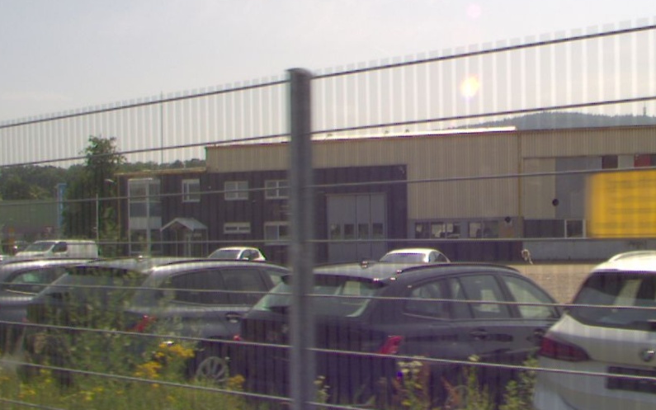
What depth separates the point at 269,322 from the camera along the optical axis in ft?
10.3

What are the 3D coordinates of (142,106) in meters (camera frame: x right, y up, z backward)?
(-0.80, 0.41, -3.70)

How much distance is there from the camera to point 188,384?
7005 mm

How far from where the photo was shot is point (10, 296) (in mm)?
4542

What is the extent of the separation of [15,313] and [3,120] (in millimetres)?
978

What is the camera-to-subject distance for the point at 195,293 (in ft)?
11.6

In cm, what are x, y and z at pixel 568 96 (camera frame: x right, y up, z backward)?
(75, 32, -246)

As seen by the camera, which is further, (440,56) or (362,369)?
(362,369)

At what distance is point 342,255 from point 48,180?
73.5 inches

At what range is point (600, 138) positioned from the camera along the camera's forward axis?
50.9m

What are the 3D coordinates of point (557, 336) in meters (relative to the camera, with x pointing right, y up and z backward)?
(1.41, -0.78, -4.81)

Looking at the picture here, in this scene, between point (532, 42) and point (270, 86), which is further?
point (270, 86)

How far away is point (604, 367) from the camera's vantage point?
4.66 m

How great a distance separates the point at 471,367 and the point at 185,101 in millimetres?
3624

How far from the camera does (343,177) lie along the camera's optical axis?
118 inches

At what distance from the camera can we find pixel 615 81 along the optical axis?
235 cm

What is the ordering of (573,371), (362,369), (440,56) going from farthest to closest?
(362,369) > (573,371) > (440,56)

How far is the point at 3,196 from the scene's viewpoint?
4550 mm

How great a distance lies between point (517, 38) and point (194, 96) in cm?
156

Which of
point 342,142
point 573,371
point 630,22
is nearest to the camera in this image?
point 630,22

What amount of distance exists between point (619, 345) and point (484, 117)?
249 centimetres

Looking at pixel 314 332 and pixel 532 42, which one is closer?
pixel 532 42

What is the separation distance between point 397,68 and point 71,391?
200 inches
